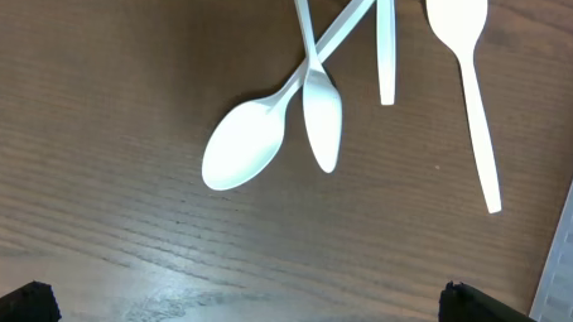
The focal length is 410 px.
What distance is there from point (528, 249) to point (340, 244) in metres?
0.123

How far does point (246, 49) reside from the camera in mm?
249

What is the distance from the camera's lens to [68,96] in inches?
9.29

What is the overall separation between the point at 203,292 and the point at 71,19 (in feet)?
0.610

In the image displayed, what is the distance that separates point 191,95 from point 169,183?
0.183 feet

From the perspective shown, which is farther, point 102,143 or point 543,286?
point 543,286

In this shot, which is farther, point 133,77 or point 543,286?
point 543,286

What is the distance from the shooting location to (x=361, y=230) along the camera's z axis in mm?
265

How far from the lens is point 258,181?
25.5cm

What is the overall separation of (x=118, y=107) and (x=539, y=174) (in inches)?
10.61

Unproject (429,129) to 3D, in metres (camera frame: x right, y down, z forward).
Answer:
(0.089, -0.020, 0.267)

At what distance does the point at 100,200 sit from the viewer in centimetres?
24.2

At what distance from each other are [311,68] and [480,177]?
129 mm

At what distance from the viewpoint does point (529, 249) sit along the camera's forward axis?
281mm

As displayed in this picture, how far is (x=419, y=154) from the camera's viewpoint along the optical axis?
0.267 metres

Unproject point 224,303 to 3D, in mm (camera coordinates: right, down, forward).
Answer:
(-40, 90, 256)

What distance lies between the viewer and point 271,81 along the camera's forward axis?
0.252m

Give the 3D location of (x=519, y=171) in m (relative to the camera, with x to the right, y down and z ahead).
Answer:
(0.147, 0.006, 0.277)

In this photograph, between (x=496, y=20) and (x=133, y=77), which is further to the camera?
(x=496, y=20)

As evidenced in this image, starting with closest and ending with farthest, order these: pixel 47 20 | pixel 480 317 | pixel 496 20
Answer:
pixel 480 317 < pixel 47 20 < pixel 496 20

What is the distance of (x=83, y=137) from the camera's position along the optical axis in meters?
0.238

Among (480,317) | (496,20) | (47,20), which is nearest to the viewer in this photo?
(480,317)

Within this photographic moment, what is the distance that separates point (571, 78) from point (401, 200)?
13.2cm
